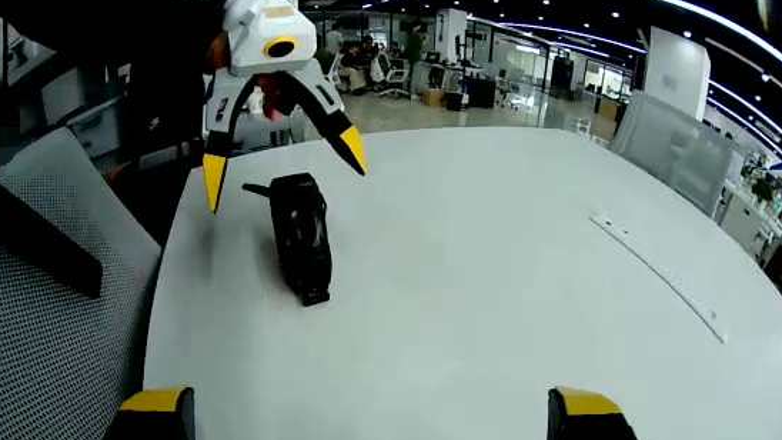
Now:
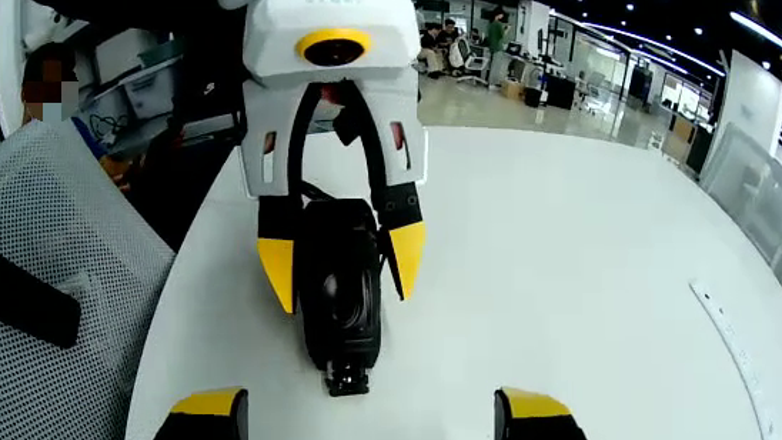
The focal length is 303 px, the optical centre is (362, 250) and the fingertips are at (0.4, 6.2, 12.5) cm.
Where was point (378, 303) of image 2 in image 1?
[327, 240]
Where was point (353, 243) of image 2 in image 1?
[305, 194]
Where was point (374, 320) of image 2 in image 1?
[326, 246]
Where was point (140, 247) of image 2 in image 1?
[136, 238]
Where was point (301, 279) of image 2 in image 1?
[273, 222]
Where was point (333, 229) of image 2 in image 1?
[290, 188]
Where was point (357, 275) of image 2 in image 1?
[310, 212]
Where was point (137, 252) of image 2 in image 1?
[135, 241]
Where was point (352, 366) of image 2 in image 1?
[316, 278]
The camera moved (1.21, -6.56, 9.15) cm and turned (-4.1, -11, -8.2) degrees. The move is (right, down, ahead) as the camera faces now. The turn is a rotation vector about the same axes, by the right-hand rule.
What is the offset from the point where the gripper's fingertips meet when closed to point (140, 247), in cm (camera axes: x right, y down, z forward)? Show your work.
Match in image 1: (136, 238)
Lens distortion: too large to triangulate
Depth ≈ 23.5 cm
Right of the camera ≈ -21.4 cm
Down from the camera ≈ -0.3 cm
From the fingertips = (right, down, depth) - fingertips = (-21.4, -0.3, 23.5) - (0.4, 6.2, 12.5) = (-21.8, -6.5, 11.0) cm
Between the fingers? no
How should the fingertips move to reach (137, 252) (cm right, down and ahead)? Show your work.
Match in image 1: (135, 241)
Lens distortion: too large to triangulate
Depth ≈ 23.1 cm
Right of the camera ≈ -21.4 cm
Down from the camera ≈ 0.1 cm
From the fingertips = (right, down, depth) - fingertips = (-21.4, 0.1, 23.1) - (0.4, 6.2, 12.5) = (-21.8, -6.1, 10.6) cm
Between the fingers? no
